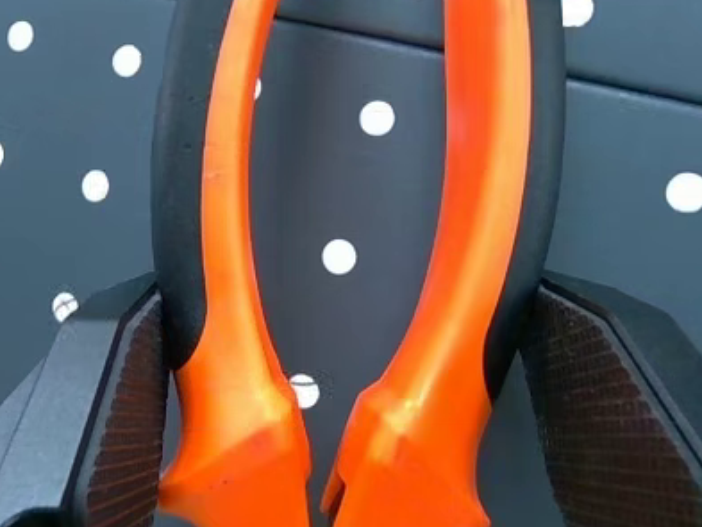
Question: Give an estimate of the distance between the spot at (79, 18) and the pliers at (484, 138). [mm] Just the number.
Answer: 89

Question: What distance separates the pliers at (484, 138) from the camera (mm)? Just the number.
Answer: 91

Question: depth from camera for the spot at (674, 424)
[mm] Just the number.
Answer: 70

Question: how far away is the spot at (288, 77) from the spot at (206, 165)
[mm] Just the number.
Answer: 45

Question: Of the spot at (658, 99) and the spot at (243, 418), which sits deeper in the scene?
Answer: spot at (658, 99)

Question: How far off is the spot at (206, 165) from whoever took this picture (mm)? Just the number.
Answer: 86

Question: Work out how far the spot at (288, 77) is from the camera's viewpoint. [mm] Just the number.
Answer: 125

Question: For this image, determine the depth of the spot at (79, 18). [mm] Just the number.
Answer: 133

